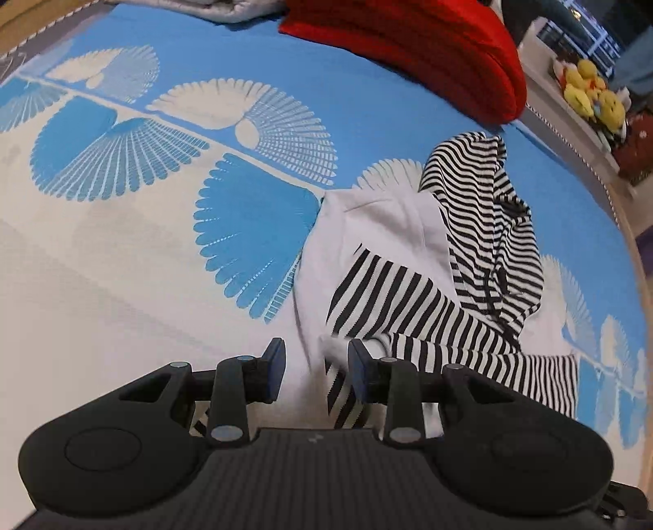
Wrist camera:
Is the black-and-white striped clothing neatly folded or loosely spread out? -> Loosely spread out
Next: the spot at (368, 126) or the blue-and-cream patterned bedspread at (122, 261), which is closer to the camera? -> the blue-and-cream patterned bedspread at (122, 261)
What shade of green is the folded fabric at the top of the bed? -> It's red, not green.
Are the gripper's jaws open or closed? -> The gripper's jaws are open.
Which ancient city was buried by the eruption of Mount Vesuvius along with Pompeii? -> Herculaneum
